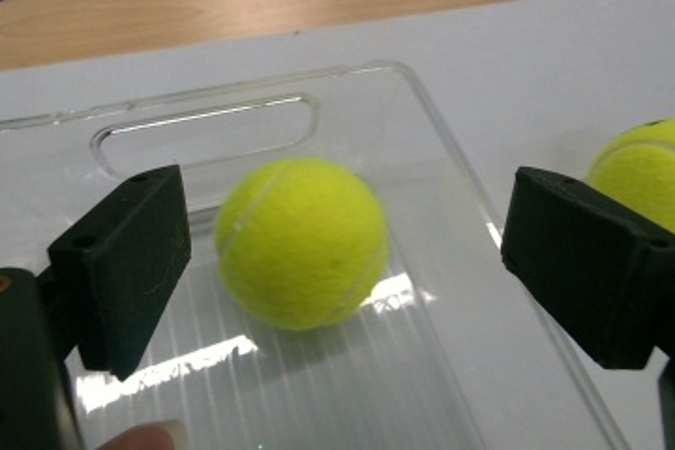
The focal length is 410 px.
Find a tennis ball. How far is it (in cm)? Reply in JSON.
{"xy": [302, 248], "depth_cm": 13.2}
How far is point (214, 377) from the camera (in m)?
0.17
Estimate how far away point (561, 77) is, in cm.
28.0
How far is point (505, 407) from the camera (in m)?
0.18
